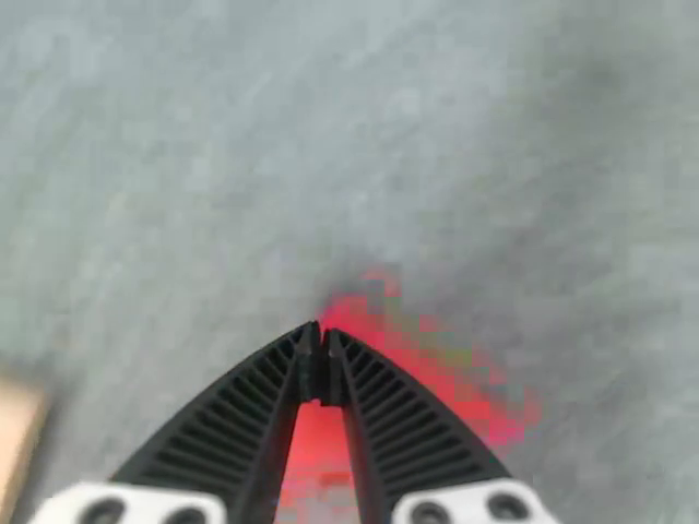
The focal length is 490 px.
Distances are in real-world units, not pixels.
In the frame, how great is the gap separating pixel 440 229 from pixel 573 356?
0.188 feet

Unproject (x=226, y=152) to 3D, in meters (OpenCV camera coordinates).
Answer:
(-0.036, -0.030, 0.134)

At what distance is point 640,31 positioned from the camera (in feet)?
0.486

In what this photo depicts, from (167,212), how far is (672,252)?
0.151m

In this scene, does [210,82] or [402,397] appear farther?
[210,82]

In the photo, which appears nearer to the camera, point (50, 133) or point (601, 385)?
point (50, 133)

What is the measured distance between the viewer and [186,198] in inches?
5.23

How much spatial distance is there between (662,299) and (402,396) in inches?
4.03

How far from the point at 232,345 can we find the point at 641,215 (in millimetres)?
129

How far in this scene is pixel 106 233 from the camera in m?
0.131

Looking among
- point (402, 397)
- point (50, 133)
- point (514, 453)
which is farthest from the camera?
point (514, 453)

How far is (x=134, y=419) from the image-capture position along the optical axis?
5.26 inches

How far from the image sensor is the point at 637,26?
14.8 centimetres

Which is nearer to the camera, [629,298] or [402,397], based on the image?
[402,397]

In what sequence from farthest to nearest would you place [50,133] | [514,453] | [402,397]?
[514,453], [50,133], [402,397]

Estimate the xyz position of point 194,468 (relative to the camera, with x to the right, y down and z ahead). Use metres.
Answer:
(-0.027, 0.034, 0.081)

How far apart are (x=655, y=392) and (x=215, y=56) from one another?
16.4 centimetres

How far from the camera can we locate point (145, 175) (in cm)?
13.1

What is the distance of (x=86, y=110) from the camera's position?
128 mm

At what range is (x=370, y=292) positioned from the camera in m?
0.142

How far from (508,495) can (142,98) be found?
124mm

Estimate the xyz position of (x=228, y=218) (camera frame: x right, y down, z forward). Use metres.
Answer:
(-0.036, -0.012, 0.135)

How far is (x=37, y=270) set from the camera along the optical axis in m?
0.129
